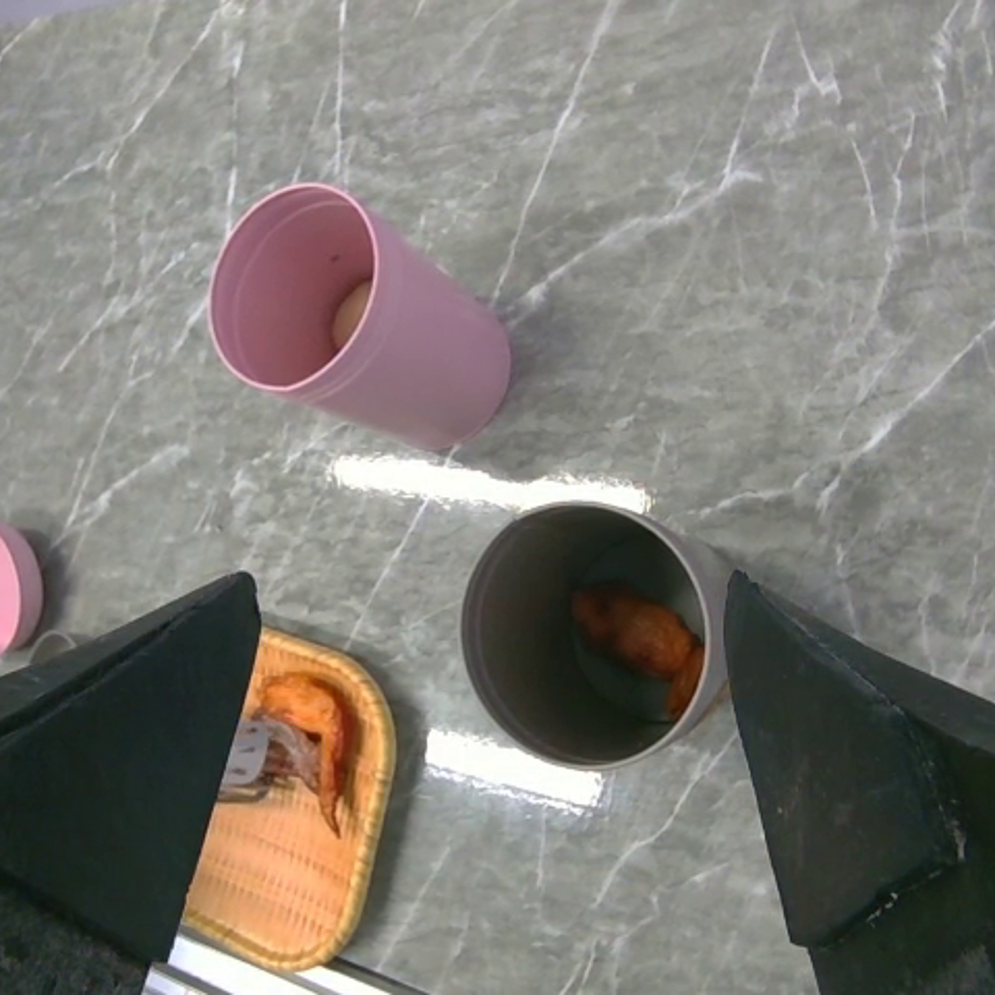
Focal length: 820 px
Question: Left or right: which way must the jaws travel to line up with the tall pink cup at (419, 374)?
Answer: Left

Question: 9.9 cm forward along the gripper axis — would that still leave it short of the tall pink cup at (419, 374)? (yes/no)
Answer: Yes

